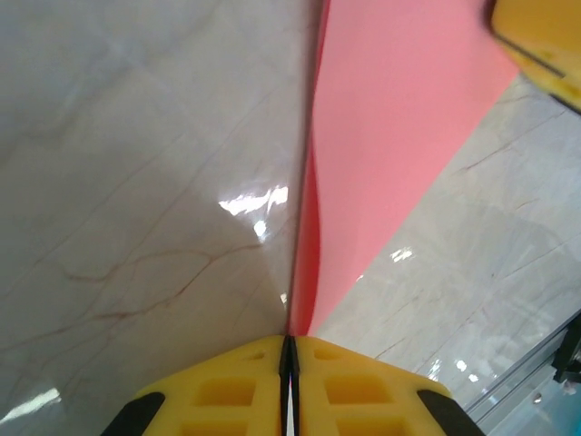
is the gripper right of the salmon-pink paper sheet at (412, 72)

no

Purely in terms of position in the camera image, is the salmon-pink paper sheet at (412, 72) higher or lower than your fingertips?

higher

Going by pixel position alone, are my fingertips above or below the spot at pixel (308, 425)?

above

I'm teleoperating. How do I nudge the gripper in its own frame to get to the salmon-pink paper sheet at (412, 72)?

0.028 metres right / 0.067 metres up / 0.018 metres forward

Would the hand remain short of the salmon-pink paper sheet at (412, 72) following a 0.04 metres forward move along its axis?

no

